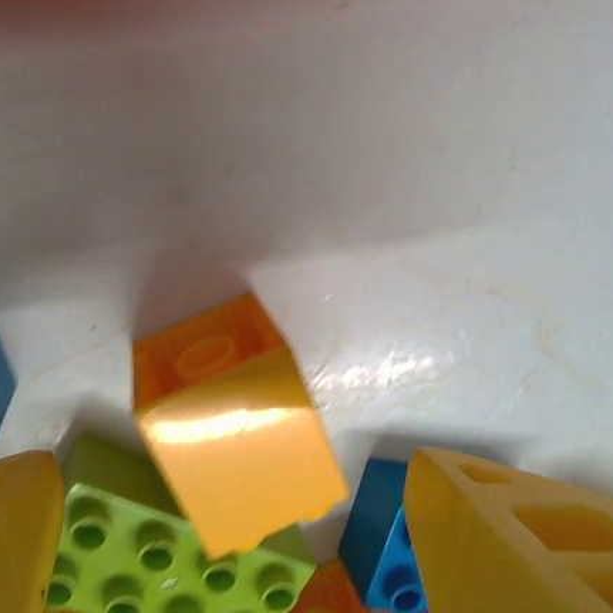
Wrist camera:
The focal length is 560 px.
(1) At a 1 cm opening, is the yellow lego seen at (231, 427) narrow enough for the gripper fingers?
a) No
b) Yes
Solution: a)
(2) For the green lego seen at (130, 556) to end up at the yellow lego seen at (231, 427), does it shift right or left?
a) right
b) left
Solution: a)
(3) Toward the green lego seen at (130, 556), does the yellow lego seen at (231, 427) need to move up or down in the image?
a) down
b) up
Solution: a)
